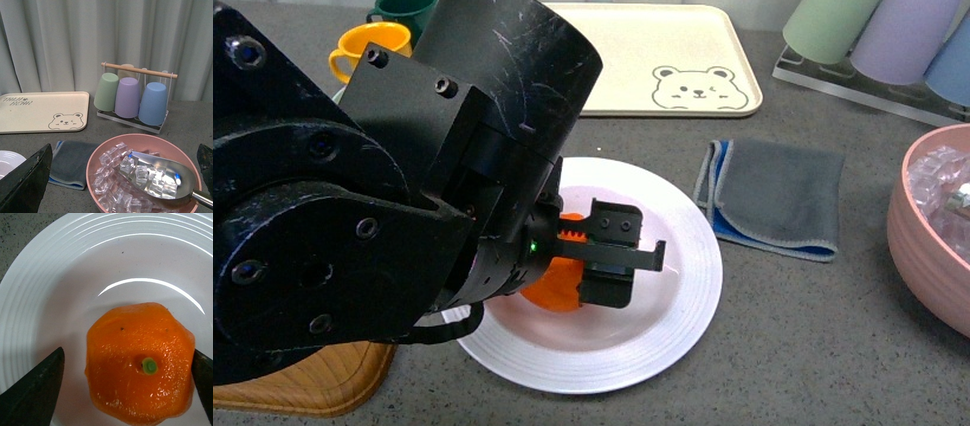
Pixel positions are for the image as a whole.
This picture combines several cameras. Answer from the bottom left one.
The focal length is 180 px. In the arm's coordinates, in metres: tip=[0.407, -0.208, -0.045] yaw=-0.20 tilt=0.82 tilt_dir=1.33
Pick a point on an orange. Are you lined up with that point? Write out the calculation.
Orange: pixel (140, 364)
Where the gripper would land if it went straight down: (126, 354)
Error right in the image ≈ 0.005 m
Error up in the image ≈ -0.006 m
Image right, in the arm's axes = (cos(yaw), sin(yaw)) = (cos(-0.20), sin(-0.20)) = (0.980, -0.199)
Image up, in the arm's axes = (-sin(yaw), cos(yaw)) = (0.199, 0.980)
Move = error right · image right + error up · image up = 0.005 · (0.980, -0.199) + (-0.006) · (0.199, 0.980) = (0.004, -0.007) m
New position = tip + move = (0.407, -0.208) + (0.004, -0.007) = (0.411, -0.215) m
Length of the move = √(0.004² + (-0.007)²) = 0.008 m
Lined up (within 0.02 m)? 0.008 < 0.02, so yes
